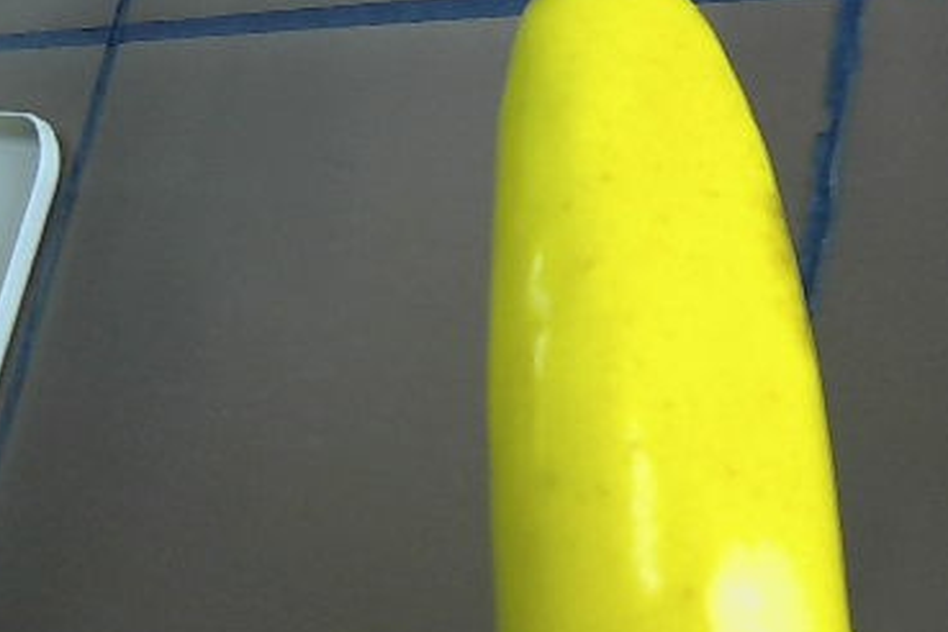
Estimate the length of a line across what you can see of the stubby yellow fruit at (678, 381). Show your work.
Actual span ≈ 3.7 cm
Edges: (492, 390), (818, 375)
Span in the image = √((818 − 492)² + (390 − 375)²) = 326 px
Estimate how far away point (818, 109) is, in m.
0.350
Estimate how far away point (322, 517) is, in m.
0.425
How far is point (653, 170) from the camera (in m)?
0.144
